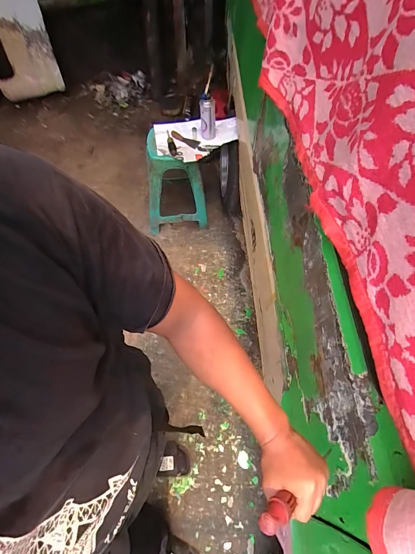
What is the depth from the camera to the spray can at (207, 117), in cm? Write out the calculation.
Opposite edges: (206, 95), (208, 140)
True span parallel to the image plane ≈ 20.0 cm
Span in the image = sqrt((208 - 206)^2 + (140 - 95)^2) = 45 px
Focal length ≈ 300 px
Depth = focal length * true span / span in the image = 300 * 20.0 / 45 = 133.3 cm
